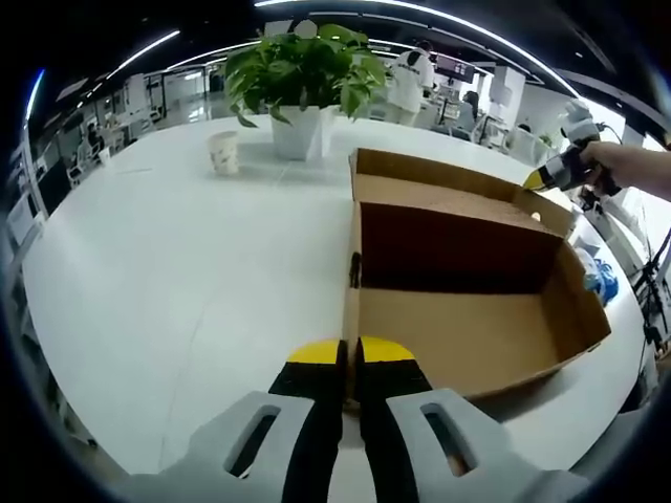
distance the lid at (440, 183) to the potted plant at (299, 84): 30.3 centimetres
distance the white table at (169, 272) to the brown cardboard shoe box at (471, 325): 35.8 centimetres
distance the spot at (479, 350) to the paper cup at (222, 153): 50.3 centimetres
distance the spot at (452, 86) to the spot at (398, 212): 372.0 centimetres
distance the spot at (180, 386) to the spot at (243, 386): 6.6 centimetres
